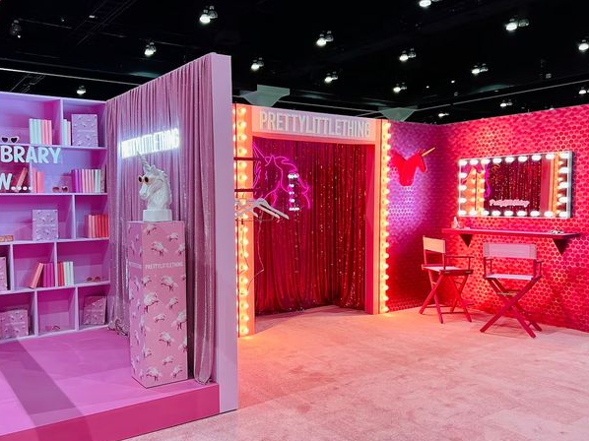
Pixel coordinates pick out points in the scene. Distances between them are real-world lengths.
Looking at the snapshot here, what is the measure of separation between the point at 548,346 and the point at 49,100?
5.63m

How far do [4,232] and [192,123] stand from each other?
2.65m

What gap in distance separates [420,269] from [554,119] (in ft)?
8.08

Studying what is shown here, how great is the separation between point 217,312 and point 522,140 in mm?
4806

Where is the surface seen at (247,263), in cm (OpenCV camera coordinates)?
(-52, 47, 605)

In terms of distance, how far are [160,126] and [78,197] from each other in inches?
73.8

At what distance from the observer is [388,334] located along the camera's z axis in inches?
241

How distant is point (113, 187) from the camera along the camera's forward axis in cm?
560

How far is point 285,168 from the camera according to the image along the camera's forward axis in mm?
6964

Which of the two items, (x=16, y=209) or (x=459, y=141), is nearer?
(x=16, y=209)

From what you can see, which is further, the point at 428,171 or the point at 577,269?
the point at 428,171

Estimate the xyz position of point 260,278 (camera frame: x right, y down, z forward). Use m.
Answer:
(-0.44, 0.74, 7.02)

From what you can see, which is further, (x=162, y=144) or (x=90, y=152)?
(x=90, y=152)

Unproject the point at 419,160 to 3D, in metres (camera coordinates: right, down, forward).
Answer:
(1.65, -0.79, 7.40)

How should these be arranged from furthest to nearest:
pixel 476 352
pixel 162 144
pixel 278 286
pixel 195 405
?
1. pixel 278 286
2. pixel 476 352
3. pixel 162 144
4. pixel 195 405

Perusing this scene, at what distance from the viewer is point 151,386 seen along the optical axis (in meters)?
3.82

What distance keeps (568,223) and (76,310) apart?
554 cm

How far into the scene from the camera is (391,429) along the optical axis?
360 cm

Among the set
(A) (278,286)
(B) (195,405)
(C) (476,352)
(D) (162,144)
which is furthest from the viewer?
(A) (278,286)

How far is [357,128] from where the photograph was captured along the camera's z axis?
22.4 feet

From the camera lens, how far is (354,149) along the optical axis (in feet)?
24.2

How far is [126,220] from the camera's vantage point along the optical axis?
207 inches

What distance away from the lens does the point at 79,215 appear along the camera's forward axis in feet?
19.3
